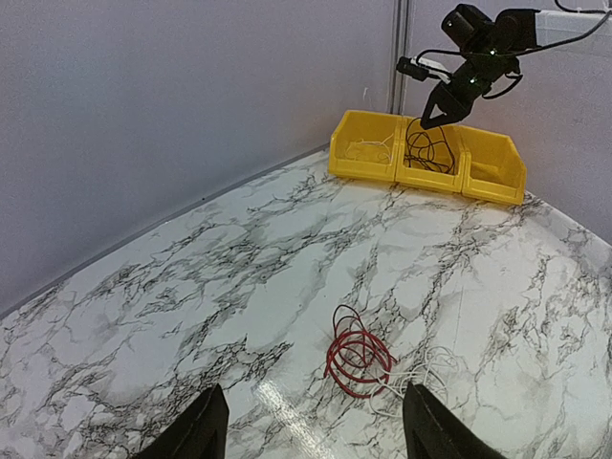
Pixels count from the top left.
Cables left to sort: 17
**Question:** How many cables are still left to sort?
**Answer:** 17 cables

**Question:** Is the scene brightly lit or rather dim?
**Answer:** The scene looks rather dim, with a greyish cast and a bright reflection on the tabletop near the bottom.

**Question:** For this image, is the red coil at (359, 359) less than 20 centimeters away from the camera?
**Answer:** no

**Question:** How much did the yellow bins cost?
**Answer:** I can't tell the price of the yellow bins from a photo.

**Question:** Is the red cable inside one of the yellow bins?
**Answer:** No, it's on the table.

